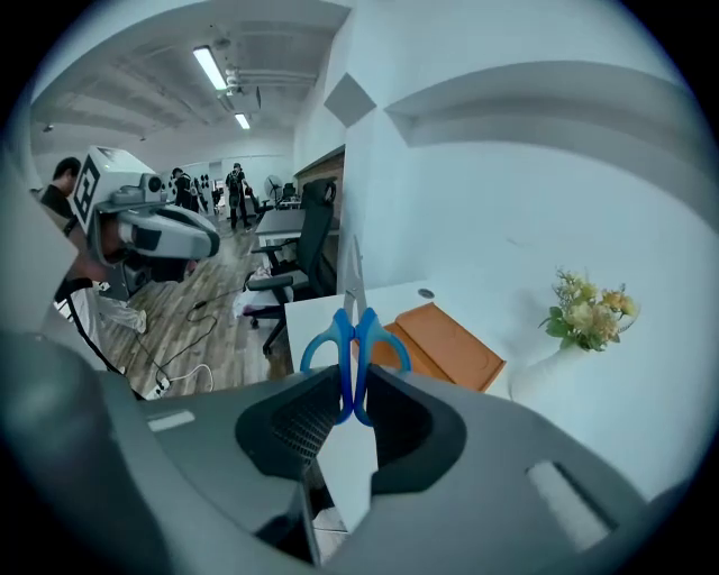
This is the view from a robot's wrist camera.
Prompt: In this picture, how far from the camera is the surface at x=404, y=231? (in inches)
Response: 33.2 in

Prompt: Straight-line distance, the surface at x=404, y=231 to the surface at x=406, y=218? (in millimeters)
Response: 70 mm

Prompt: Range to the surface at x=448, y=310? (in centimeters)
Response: 57.5 cm

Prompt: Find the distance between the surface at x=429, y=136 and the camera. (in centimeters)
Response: 56.2 cm

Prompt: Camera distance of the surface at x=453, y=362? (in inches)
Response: 12.2 in

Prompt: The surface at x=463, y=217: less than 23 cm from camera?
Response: nope

